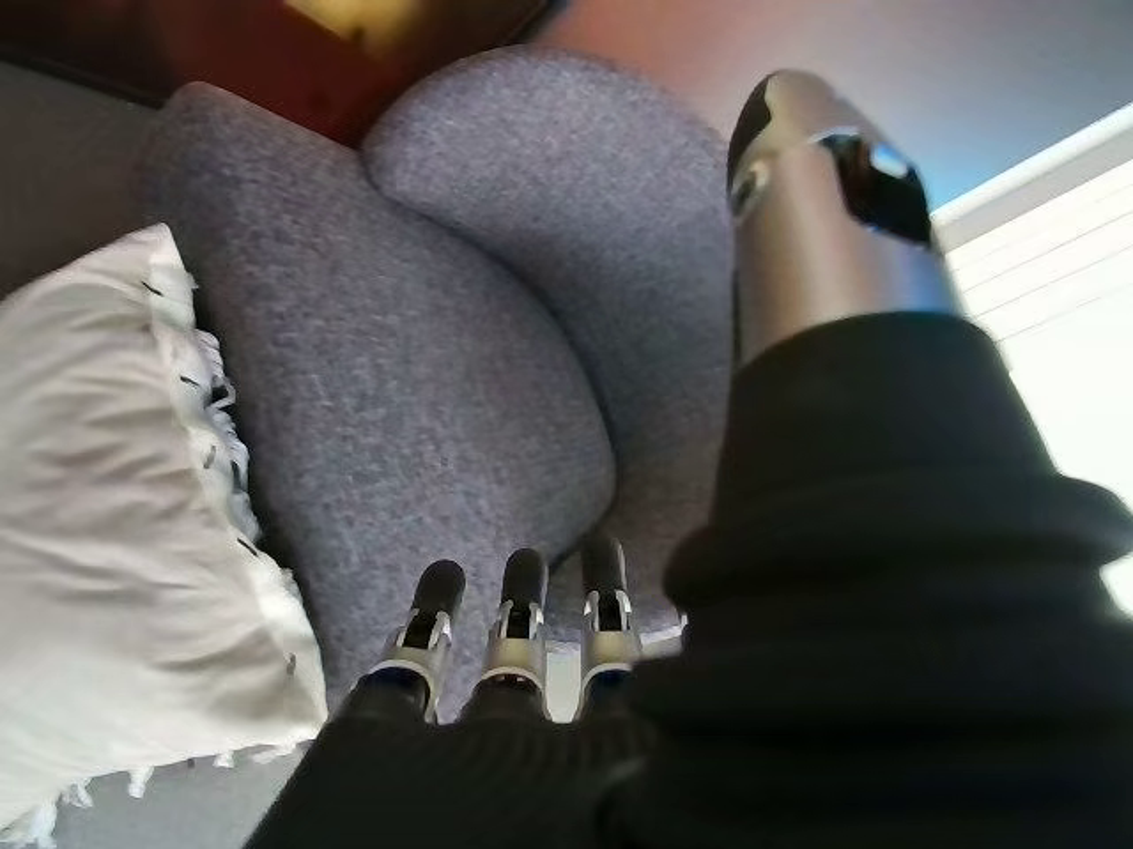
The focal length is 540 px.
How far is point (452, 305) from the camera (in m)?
0.64
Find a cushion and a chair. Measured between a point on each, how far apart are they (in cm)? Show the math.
Cushion: at (124, 549), depth ~ 33.9 cm
Chair: at (445, 352), depth ~ 58.1 cm
Offset in the image plane ~ 21.9 cm
Depth offset = 58.1 - 33.9 = 24.2 cm
Straight-line distance = sqrt(offset in the image plane**2 + depth offset**2) = sqrt(21.9**2 + 24.2**2) = 32.6 cm
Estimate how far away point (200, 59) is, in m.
0.91
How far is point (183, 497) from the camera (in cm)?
36.4
